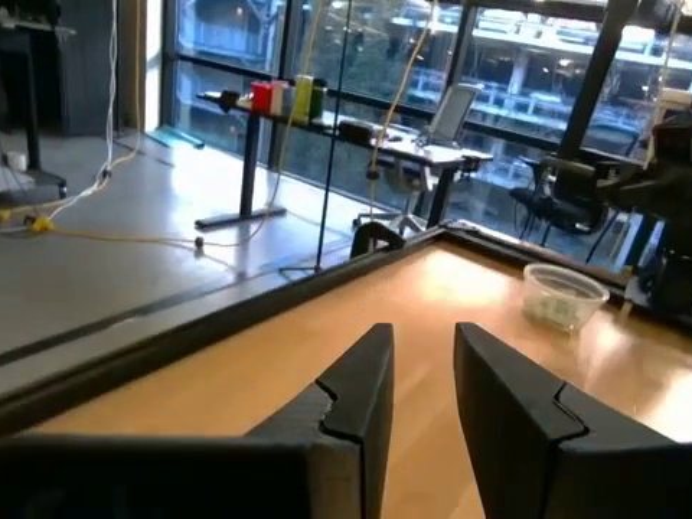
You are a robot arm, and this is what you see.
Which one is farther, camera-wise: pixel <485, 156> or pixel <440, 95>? Pixel <440, 95>
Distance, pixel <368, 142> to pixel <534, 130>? Around 1.48m
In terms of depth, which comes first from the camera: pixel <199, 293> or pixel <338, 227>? Pixel <199, 293>
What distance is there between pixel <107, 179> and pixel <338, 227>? Around 1.73m
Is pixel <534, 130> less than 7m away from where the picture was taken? Yes
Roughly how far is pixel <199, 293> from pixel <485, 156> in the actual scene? Around 1.66m
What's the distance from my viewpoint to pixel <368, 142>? Around 2.31m
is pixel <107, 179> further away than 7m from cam No
